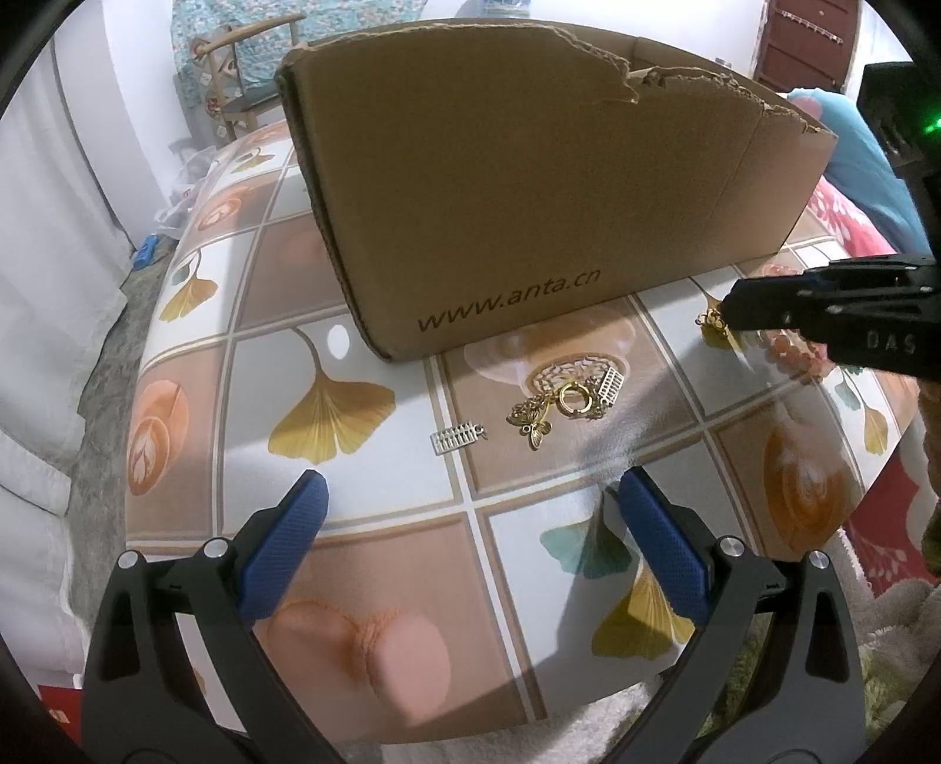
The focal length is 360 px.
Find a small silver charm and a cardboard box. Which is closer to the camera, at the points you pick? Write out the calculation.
Small silver charm: at (465, 434), depth ≈ 12.5 cm
Cardboard box: at (498, 176), depth ≈ 8.2 cm
Depths: 8.2 < 12.5
Closer: cardboard box
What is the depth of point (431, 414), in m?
0.129
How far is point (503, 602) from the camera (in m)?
0.095
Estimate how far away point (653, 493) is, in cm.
9.0
